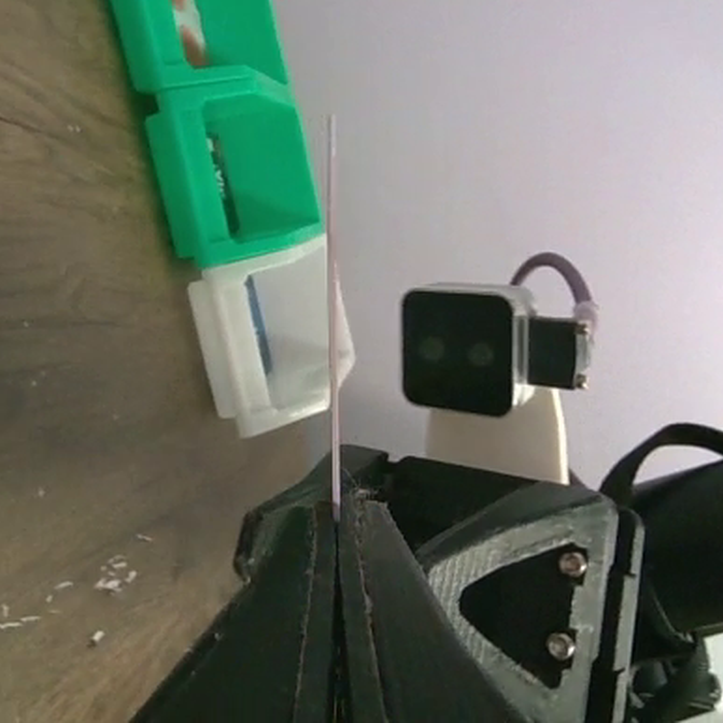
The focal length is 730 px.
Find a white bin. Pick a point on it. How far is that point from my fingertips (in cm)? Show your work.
Where the fingertips would meet: at (337, 547), depth ≈ 9.5 cm
White bin: at (284, 359), depth ≈ 66.6 cm
Forward = object depth - fingertip depth = 66.6 - 9.5 = 57.1 cm
Right of the fingertips ≈ -4.4 cm
Down from the fingertips ≈ 3.7 cm
Straight-line distance = sqrt(forward^2 + right^2 + down^2) = sqrt(57.1^2 + (-4.4)^2 + 3.7^2) = 57.4 cm
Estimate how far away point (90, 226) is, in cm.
41.8
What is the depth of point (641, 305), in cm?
73.0
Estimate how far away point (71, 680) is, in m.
0.319
